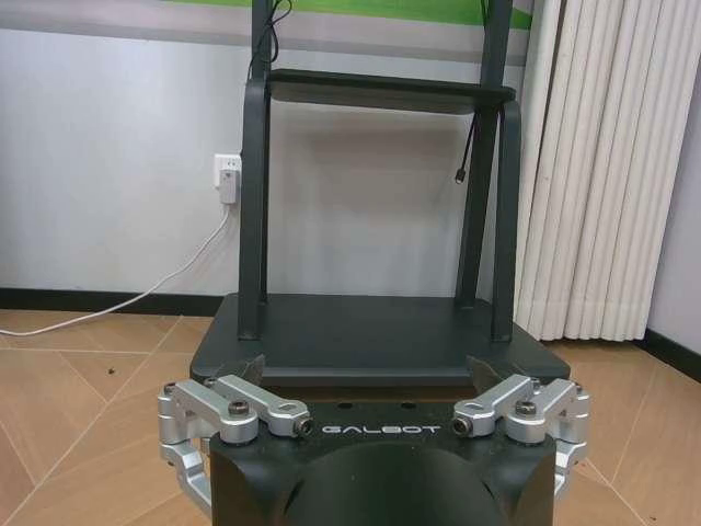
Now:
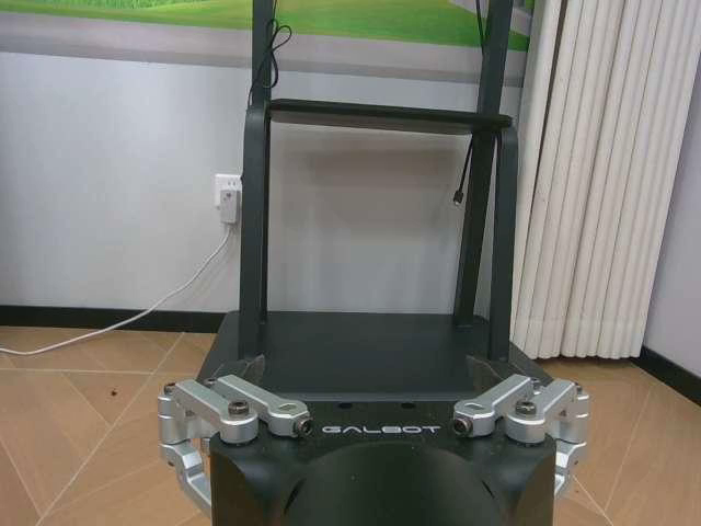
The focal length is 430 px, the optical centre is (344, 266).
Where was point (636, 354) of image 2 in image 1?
[640, 336]
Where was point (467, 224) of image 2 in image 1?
[469, 204]
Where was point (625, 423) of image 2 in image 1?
[630, 403]
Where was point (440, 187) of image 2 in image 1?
[442, 169]
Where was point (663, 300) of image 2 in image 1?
[667, 282]
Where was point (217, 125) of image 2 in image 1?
[216, 104]
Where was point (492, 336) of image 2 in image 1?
[495, 315]
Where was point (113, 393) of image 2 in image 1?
[110, 372]
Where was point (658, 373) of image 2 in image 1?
[663, 356]
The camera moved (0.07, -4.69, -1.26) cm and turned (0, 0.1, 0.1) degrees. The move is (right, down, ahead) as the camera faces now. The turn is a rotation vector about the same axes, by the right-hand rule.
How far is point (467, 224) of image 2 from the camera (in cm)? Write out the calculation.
In image 1: (469, 204)
Lens distortion: small
Without the rotation = (469, 204) rotated by (0, -0.1, -0.1) degrees = (468, 204)
Parallax in y = 204 − 224 = -20 px
Pixels from centre = 204 − 266 = -62 px
Depth = (focal length × move down − pixels from centre × move ahead) / parallax = (430 × (-4.69) − (-62) × (-1.26)) / (-20) = (-2016.7 − 78.12) / (-20) = -2094.82 / (-20) = 104.7 cm
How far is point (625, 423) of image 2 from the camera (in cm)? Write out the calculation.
In image 1: (630, 403)
Lens distortion: small
Without the rotation = (630, 403) rotated by (0, -0.1, -0.1) degrees = (629, 402)
Parallax in y = 402 − 423 = -21 px
Pixels from centre = 402 − 266 = 136 px
Depth = (focal length × move down − pixels from centre × move ahead) / parallax = (430 × (-4.69) − 136 × (-1.26)) / (-21) = (-2016.7 − (-171.36)) / (-21) = -1845.34 / (-21) = 87.9 cm
